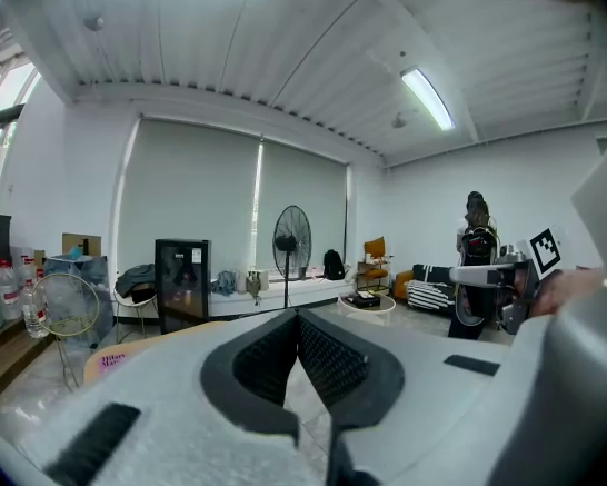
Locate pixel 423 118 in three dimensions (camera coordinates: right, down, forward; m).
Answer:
(1.805, -1.787, 1.804)

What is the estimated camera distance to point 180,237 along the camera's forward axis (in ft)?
5.86

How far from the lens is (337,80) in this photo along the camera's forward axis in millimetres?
1425

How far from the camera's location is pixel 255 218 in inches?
90.08

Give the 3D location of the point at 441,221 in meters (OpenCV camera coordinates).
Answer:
(2.495, -0.329, 2.549)

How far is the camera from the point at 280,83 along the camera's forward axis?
1.51 metres

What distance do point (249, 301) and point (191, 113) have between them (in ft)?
8.52

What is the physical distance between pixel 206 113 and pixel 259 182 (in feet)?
4.02

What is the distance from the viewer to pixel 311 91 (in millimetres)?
1635

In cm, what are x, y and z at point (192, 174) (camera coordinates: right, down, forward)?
(-142.2, -86.9, 179.4)

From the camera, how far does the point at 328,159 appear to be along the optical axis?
9.526ft

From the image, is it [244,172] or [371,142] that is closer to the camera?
[244,172]

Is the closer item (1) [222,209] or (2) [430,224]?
(1) [222,209]

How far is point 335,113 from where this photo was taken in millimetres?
2057

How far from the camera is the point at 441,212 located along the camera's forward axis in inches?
99.84

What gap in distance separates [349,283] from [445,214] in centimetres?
213.6

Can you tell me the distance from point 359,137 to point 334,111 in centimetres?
84.3

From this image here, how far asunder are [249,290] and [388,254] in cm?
287.4

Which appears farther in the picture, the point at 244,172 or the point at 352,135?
the point at 352,135

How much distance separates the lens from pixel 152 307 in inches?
51.88

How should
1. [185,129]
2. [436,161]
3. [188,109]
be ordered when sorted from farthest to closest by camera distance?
[436,161]
[185,129]
[188,109]

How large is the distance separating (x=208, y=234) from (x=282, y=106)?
6.778 feet

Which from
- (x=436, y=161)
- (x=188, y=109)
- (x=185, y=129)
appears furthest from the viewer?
(x=436, y=161)
